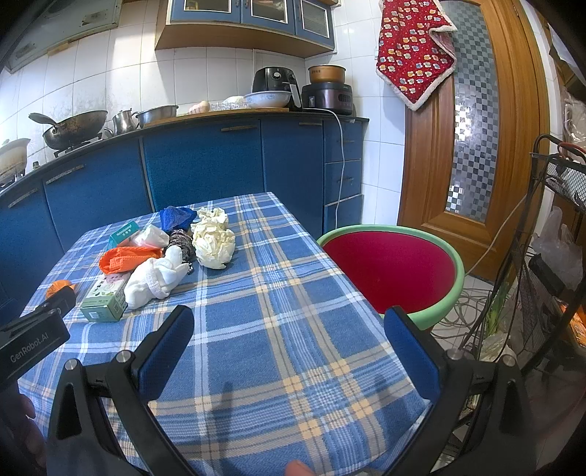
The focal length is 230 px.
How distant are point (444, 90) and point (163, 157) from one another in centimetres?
130.0

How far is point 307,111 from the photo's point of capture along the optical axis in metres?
1.088

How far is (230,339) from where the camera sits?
18.2 cm

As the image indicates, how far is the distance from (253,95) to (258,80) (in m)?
0.330

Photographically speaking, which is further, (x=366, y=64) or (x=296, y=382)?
(x=366, y=64)

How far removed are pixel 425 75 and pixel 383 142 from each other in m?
0.534

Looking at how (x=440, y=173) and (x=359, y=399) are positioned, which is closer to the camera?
(x=359, y=399)

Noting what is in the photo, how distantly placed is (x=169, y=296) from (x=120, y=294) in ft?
0.215

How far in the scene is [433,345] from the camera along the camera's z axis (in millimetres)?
68

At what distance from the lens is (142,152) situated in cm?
57.2

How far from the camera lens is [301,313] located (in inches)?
8.13

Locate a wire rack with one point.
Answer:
[565,178]

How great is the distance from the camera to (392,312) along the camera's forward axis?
98 millimetres

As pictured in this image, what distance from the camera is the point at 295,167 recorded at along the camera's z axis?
1019 mm

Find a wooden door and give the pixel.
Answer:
[476,128]

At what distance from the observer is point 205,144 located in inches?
27.76

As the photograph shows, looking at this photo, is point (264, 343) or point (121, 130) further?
point (121, 130)

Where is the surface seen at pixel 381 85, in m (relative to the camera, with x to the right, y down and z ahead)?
(0.553, -0.948, 1.031)

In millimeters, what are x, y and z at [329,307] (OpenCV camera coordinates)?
(38, 64, 209)
